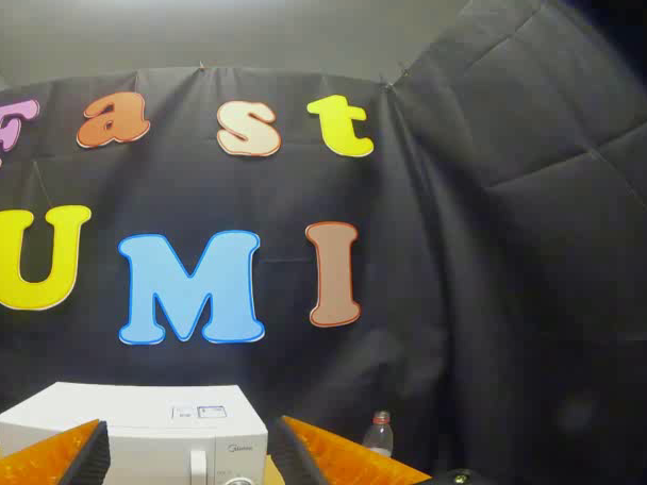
Give me the range from the camera to the point at (99, 97). [centimeters] Round it. 85
What is the distance between the camera and the point at (205, 432) in centimeters? Round it. 37
Of the point at (48, 449) and the point at (366, 98), which lies nearer to the camera? point at (48, 449)
Let me know the depth of the point at (158, 253). [centimeters] Round it. 76
What distance separates the point at (362, 81) from the camera in centimeters? Round it. 120
How far off is the point at (440, 291) from whoever took this picture in centimeters? Round it. 93
How far is the point at (366, 98) from the point at (205, 432) in centimeters? Round it. 122
How far apart are the point at (362, 81) and the point at (158, 253) in real space, point to point in centimeters? Round it. 103
